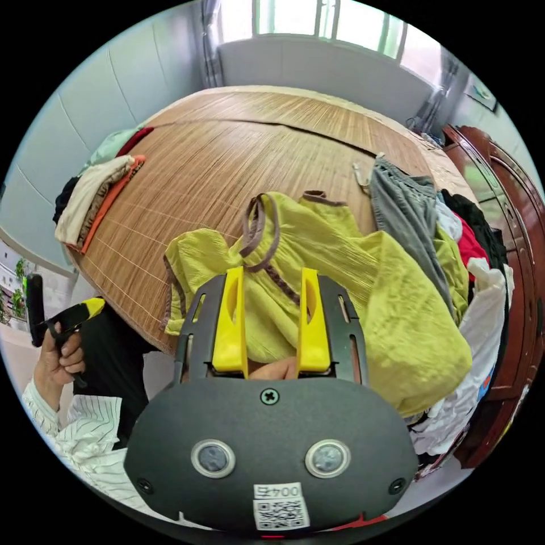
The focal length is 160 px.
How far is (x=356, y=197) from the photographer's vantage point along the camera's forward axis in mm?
358

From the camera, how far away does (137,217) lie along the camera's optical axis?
0.32 meters

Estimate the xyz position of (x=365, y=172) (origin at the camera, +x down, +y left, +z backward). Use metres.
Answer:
(-0.326, -0.291, -0.392)

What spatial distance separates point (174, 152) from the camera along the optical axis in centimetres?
39.7

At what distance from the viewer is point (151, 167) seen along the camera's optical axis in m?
0.38

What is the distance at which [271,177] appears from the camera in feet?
1.16

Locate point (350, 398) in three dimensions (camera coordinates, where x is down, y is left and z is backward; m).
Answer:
(0.043, -0.027, -0.041)

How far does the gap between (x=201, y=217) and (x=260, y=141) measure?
350mm

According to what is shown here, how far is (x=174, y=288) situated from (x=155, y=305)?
0.203 ft

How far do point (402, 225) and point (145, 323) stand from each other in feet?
1.79

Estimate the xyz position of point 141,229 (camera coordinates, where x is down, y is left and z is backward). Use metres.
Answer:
(-0.114, 0.330, -0.304)

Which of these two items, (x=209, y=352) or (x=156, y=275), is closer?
(x=209, y=352)

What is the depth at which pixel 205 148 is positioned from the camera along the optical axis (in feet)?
1.29

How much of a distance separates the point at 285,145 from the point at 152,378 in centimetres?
131.0

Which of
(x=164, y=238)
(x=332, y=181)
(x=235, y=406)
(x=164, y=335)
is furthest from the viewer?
(x=332, y=181)

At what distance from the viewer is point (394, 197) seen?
0.27 m

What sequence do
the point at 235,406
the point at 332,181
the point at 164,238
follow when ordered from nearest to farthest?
1. the point at 235,406
2. the point at 164,238
3. the point at 332,181

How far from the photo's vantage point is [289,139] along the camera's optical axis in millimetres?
418

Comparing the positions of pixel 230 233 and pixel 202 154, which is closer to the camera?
pixel 230 233

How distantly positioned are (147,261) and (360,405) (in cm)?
39.6

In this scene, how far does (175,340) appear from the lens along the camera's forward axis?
0.770 feet

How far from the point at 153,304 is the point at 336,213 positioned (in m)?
0.41

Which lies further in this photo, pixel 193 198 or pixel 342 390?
pixel 193 198
